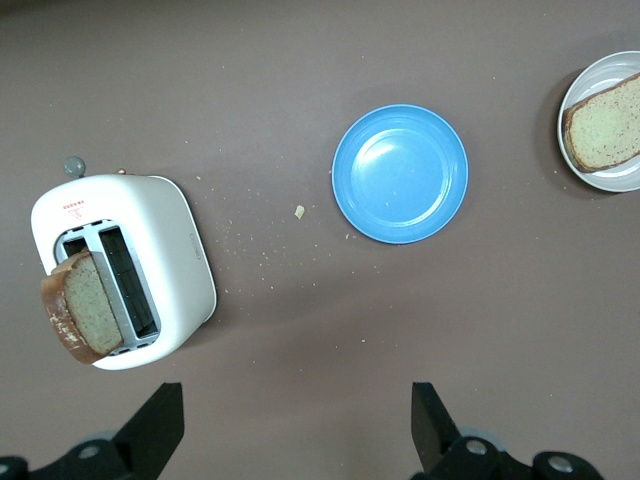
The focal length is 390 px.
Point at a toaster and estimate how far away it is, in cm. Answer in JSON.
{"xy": [134, 222], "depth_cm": 42.1}
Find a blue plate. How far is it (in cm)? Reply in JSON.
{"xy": [401, 169], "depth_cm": 57.3}
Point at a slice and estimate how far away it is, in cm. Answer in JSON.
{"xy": [83, 320], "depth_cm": 37.7}
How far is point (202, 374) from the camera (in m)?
0.613
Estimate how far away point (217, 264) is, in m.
0.592
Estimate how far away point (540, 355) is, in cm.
62.2
